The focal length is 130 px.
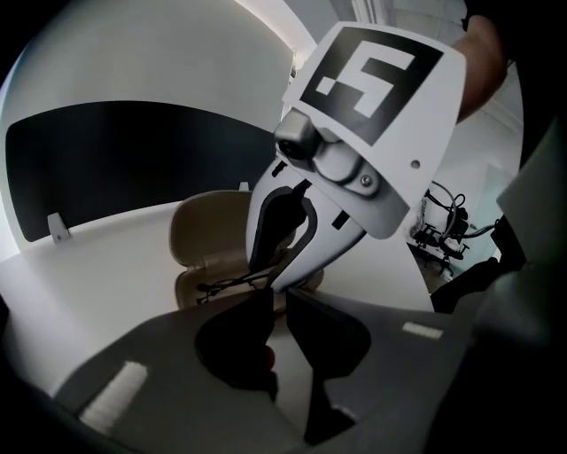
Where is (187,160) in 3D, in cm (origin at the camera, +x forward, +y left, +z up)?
(27.5, 23.4, 16.4)

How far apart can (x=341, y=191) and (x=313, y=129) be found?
0.049 m

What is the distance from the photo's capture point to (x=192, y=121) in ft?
0.782

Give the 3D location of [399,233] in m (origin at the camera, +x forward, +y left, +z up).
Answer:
(0.429, -0.469, -0.033)

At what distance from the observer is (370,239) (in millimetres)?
333

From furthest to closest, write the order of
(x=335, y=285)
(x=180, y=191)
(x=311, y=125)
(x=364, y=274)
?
(x=180, y=191) → (x=364, y=274) → (x=335, y=285) → (x=311, y=125)

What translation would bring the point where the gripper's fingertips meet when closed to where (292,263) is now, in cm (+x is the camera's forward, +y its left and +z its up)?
(0.7, -0.3, 1.9)

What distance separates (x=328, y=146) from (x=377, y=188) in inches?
1.74

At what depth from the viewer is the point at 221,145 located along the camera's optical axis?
1.090 ft

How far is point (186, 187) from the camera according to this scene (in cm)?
30.3

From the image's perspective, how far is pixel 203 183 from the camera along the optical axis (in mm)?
339

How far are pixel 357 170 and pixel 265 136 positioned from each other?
1.590 ft

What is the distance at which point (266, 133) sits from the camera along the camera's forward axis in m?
0.439

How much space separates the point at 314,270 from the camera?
111 millimetres

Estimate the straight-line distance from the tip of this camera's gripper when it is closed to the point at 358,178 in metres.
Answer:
0.099

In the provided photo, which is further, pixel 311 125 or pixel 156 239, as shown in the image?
pixel 156 239

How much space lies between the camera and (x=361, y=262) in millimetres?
231

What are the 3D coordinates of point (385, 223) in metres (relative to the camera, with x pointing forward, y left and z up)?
(0.076, -0.070, 0.002)

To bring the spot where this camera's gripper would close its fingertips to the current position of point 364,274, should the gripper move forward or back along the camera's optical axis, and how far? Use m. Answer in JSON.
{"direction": "forward", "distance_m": 0.092}

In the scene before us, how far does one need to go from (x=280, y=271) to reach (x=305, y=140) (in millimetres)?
111

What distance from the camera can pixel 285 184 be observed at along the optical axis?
12.1 centimetres

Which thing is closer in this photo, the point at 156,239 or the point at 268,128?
the point at 156,239

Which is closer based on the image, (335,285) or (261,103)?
(335,285)

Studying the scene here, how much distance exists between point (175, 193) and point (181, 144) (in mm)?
124

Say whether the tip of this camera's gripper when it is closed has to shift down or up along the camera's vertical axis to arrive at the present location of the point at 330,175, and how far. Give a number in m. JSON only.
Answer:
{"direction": "up", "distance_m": 0.088}

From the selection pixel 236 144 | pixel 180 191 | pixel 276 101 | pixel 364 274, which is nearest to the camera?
pixel 364 274

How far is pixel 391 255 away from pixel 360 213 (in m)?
0.293
